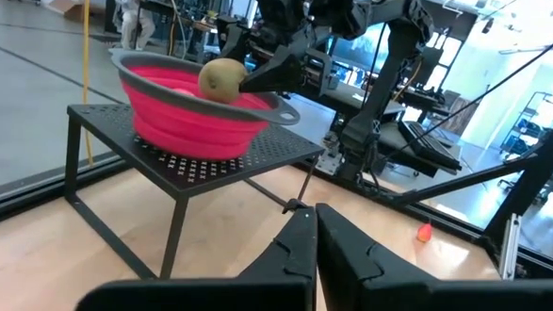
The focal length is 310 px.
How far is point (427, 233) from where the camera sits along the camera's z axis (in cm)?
63.0

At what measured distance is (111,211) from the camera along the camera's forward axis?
43.0cm

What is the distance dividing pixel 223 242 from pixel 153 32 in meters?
4.573

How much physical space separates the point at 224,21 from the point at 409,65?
0.440m

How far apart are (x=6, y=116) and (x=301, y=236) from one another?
2924mm

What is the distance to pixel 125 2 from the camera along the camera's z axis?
395.0 cm

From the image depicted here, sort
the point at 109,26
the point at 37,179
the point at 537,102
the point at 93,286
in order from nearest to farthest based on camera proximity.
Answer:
1. the point at 93,286
2. the point at 37,179
3. the point at 537,102
4. the point at 109,26

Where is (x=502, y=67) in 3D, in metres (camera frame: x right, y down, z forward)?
(3.226, -1.257, 4.251)

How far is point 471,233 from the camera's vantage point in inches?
27.71

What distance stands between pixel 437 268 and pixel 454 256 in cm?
8.6

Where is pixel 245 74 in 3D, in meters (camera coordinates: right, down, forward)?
(-0.036, -0.094, 0.360)

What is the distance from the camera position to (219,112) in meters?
0.288

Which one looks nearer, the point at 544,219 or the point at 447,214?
the point at 447,214

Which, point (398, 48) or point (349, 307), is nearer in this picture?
point (349, 307)

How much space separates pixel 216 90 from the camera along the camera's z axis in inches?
13.68

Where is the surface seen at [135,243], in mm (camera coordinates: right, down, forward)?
(-180, 112, 389)

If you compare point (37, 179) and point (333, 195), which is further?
point (37, 179)

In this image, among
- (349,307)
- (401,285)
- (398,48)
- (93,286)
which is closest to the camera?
(401,285)

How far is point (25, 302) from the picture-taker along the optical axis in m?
0.284

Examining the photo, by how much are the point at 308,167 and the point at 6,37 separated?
4.669 metres

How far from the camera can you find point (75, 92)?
3034mm

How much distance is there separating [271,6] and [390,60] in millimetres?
377

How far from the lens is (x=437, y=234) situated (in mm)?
678
